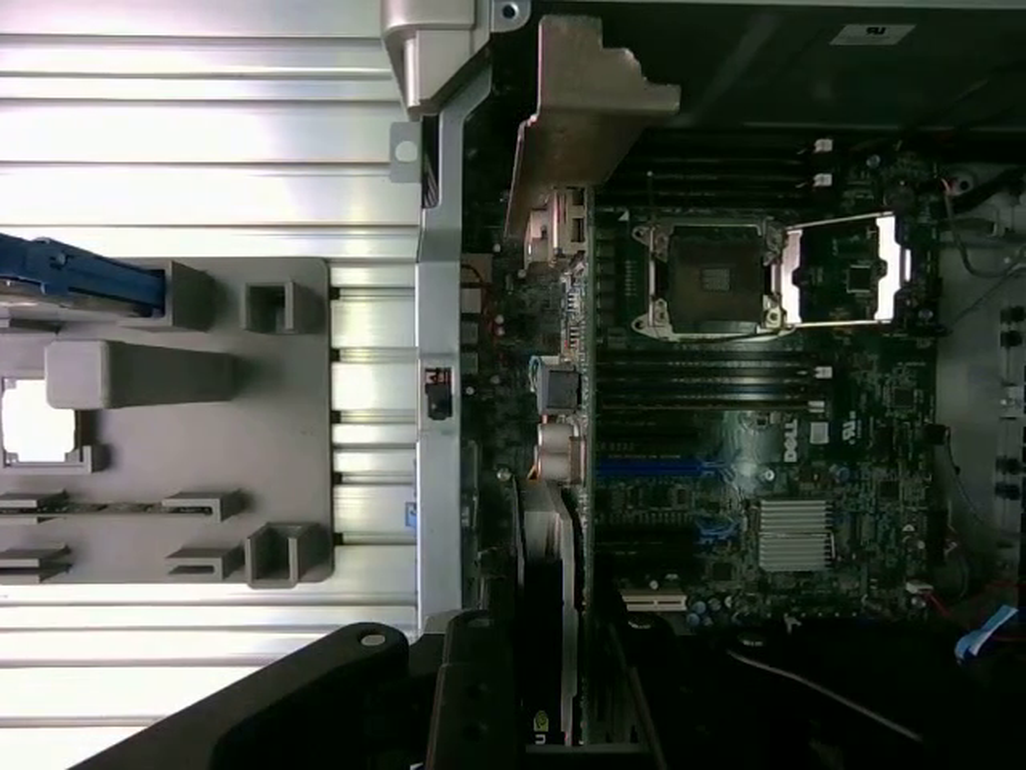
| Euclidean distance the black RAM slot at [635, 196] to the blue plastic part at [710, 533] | 21.2 cm |
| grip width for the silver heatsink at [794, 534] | 4.6 cm |
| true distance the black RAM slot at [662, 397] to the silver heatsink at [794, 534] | 11.8 cm |
